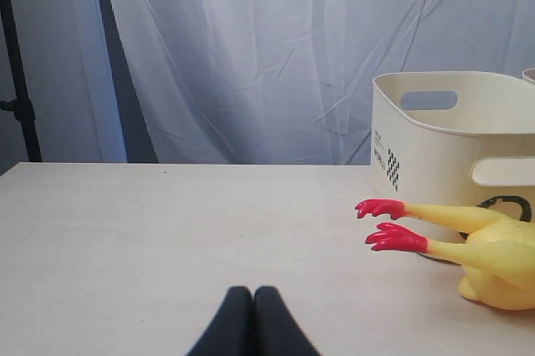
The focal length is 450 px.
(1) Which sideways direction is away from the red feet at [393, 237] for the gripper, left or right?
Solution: Left.
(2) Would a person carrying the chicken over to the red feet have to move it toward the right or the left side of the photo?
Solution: Left.
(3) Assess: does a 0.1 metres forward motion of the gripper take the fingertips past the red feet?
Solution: No.
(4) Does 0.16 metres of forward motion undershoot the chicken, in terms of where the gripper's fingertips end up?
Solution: Yes.
